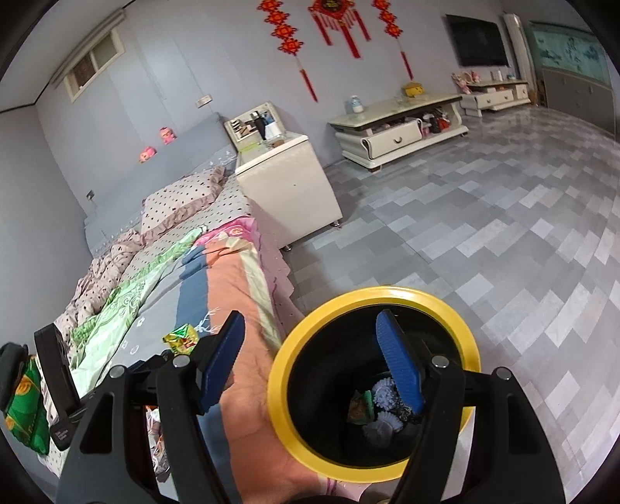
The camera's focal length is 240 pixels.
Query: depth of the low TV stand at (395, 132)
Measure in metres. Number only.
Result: 1.749
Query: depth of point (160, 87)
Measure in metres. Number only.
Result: 1.551
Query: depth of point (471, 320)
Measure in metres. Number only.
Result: 0.715
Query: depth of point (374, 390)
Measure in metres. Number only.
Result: 0.426
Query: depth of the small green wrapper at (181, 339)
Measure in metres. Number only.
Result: 0.391
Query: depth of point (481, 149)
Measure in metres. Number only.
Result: 1.576
